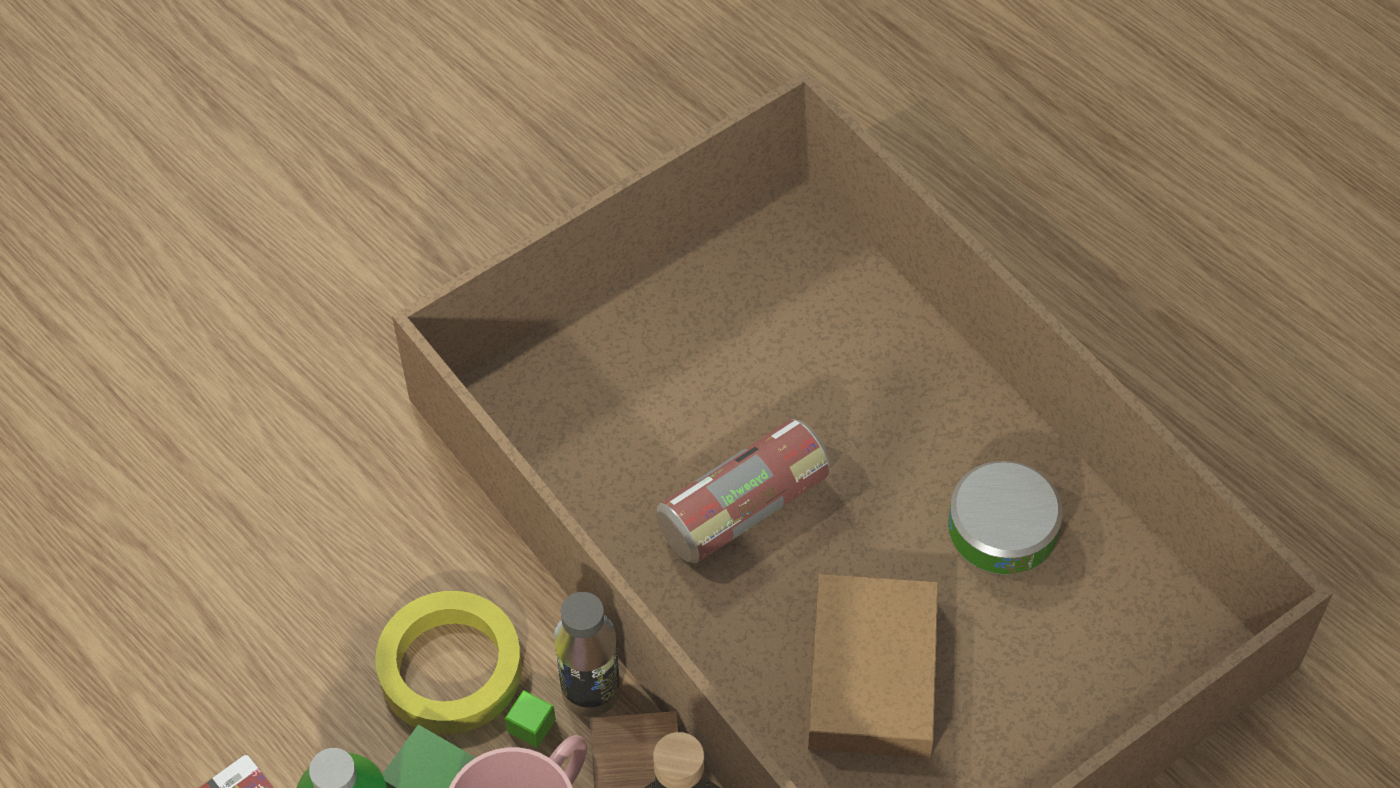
How far into the scene is the can at [743, 490], counting from the camera (metres)? 1.80
Please give distance of the can at [743, 490] from the bottle at [587, 656]. Give it in metres. 0.20
Work out whether the spot at pixel [725, 707] or the spot at pixel [748, 429] is the more distant one. spot at pixel [748, 429]
Range to the spot at pixel [966, 115] (metres)? 2.07
Length of the straight line joining the spot at pixel [748, 429] and the spot at pixel [1019, 780] (metres)? 0.36
